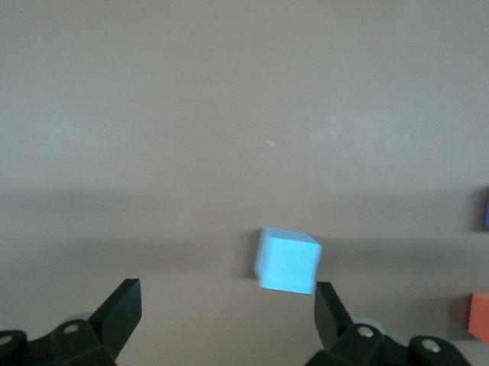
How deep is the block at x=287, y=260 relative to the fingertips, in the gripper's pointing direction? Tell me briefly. Roughly 158 millimetres.
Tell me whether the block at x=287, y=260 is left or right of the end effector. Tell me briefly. Should be right.
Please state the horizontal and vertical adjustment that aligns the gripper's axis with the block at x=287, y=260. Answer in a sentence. Move the gripper 55 millimetres to the right and 33 millimetres down.
